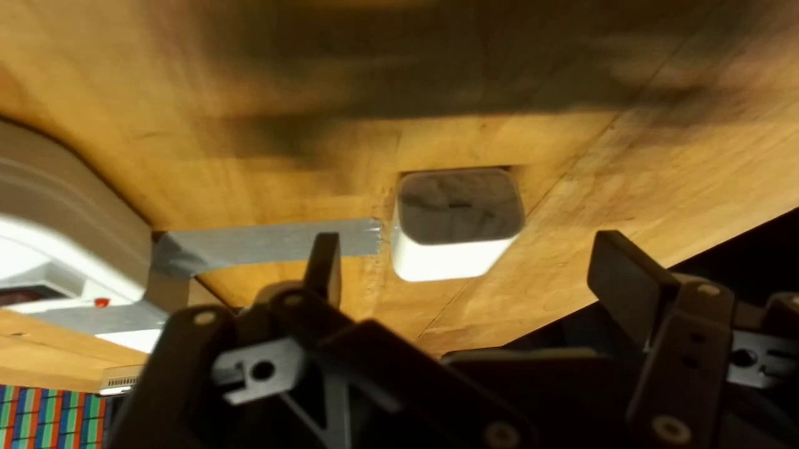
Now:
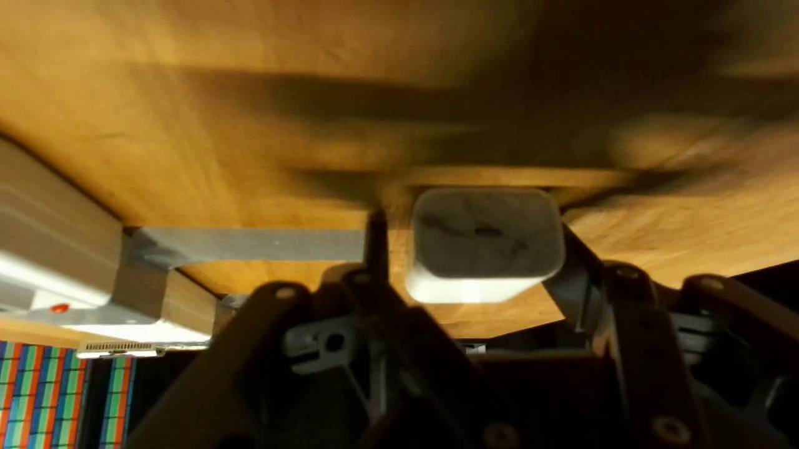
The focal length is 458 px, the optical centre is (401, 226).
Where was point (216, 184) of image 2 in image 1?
[233, 178]
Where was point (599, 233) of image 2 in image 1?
[576, 205]
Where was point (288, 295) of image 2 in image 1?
on the gripper
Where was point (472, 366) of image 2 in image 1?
on the gripper
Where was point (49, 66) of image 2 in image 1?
[103, 73]
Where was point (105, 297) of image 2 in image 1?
[139, 291]
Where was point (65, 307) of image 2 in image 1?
[106, 301]
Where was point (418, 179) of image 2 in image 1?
[405, 159]
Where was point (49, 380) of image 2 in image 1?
[71, 430]
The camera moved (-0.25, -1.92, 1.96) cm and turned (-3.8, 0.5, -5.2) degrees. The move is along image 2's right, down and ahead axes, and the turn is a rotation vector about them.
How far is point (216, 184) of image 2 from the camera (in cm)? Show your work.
Match in image 1: (233, 178)
Lens distortion: small
Corrected for the turn = (233, 178) rotated by (3.8, -0.5, 5.2) degrees = (233, 131)
Shift in y = 131 - 184 = -53 px
Pixels from centre = 131 - 226 = -95 px
Depth = (focal length * move down - pixels from centre * move ahead) / shift = (458 * (-1.92) - (-95) * 1.96) / (-53) = (-879.36 - (-186.2)) / (-53) = -693.16 / (-53) = 13.1 cm
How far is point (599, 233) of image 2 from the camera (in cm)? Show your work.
Match in image 1: (576, 205)
Lens distortion: small
Corrected for the turn = (576, 205) rotated by (3.8, -0.5, 5.2) degrees = (575, 190)
Shift in y = 190 - 233 = -43 px
Pixels from centre = 190 - 226 = -36 px
Depth = (focal length * move down - pixels from centre * move ahead) / shift = (458 * (-1.92) - (-36) * 1.96) / (-43) = (-879.36 - (-70.56)) / (-43) = -808.8 / (-43) = 18.8 cm
